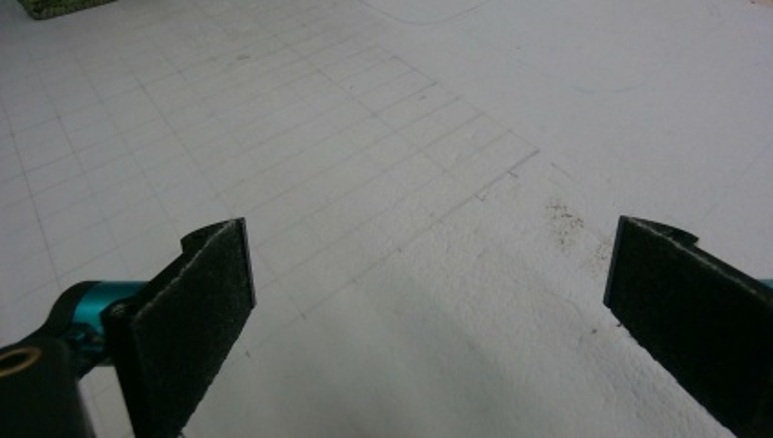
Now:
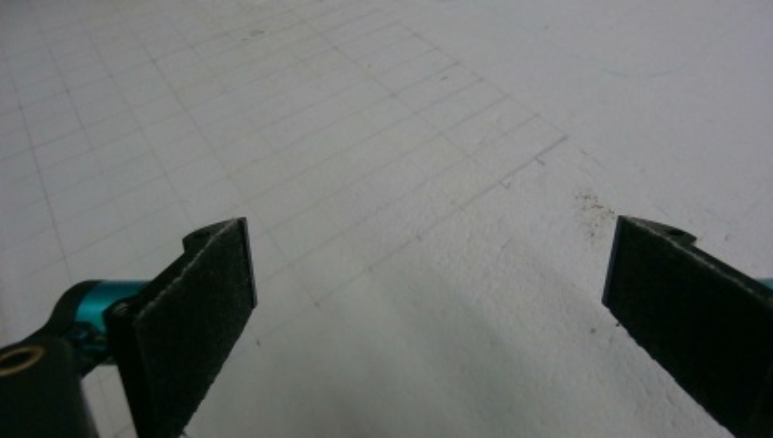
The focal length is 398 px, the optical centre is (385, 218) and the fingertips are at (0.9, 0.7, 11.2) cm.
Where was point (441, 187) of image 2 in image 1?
[420, 201]
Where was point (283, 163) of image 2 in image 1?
[270, 182]
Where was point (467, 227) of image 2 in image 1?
[445, 238]
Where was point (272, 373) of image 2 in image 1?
[262, 382]
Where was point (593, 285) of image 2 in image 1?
[563, 289]
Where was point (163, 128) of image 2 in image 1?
[152, 151]
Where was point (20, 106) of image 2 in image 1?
[12, 133]
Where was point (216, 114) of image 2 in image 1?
[204, 136]
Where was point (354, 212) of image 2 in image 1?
[338, 227]
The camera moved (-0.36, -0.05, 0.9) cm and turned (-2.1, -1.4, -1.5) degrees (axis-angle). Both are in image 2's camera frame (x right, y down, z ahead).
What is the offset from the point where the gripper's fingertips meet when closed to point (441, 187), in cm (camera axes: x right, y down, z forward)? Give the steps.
In image 1: (420, 201)
Lens distortion: small
With the camera's turn undone = (420, 201) rotated by (2.1, 1.4, 1.5) degrees = (431, 187)
Disparity in x = 431 - 441 = -10 px
Pixels from centre = 431 - 385 = 46 px
Depth = (focal length × move right - pixels from centre × move ahead) / disparity = (398 × (-0.36) - 46 × 0.9) / (-10) = (-143.28 - 41.4) / (-10) = -184.68 / (-10) = 18.5 cm
Right of the camera = (x - centre x) × depth / focal length = (441 - 385) × 18.5 / 398 = 2.6 cm
Down from the camera = (y - centre y) × depth / focal length = (187 - 218) × 18.5 / 398 = -1.4 cm
Offset = (right, down, depth) - fingertips = (2.6, -1.4, 18.5) - (0.9, 0.7, 11.2) = (1.7, -2.1, 7.3) cm
Is that point where the fingertips would close? no
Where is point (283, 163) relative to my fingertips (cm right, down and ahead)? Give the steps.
In image 1: (270, 182)
Lens distortion: small
With the camera's turn undone = (270, 182) rotated by (2.1, 1.4, 1.5) degrees = (281, 165)
Disparity in x = 281 - 283 = -2 px, too small to triangulate
Depth ≈ 18.5 cm
Right of the camera = (x - centre x) × depth / focal length = (283 - 385) × 18.5 / 398 = -4.7 cm
Down from the camera = (y - centre y) × depth / focal length = (163 - 218) × 18.5 / 398 = -2.6 cm
Offset = (right, down, depth) - fingertips = (-4.7, -2.6, 18.5) - (0.9, 0.7, 11.2) = (-5.6, -3.3, 7.3) cm
Is that point where the fingertips would close? no
